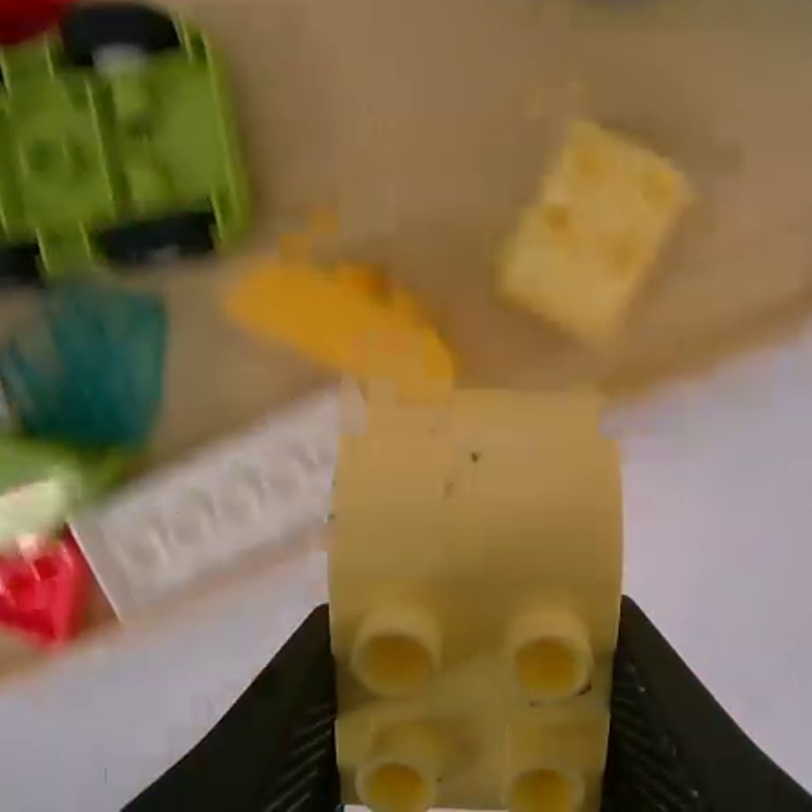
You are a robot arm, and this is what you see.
(1) How wide is the small pale-yellow block near [595, 230], for grasping purposes? Measure in mm.
Solution: around 33 millimetres
(2) checking depth order, the yellow block near [472, 541] or the small pale-yellow block near [595, 230] nearer the camera?
Solution: the yellow block
(3) Tell me how long the small pale-yellow block near [595, 230] is, end to end. Measure in mm.
Solution: around 47 millimetres
(4) How far is the small pale-yellow block near [595, 230] away from the yellow block near [472, 541]? Measure in mm.
Solution: around 111 millimetres
(5) How long would a straight line from the long white block near [219, 505] to the teal block near [84, 360] be? Measure in mm.
Solution: around 56 millimetres
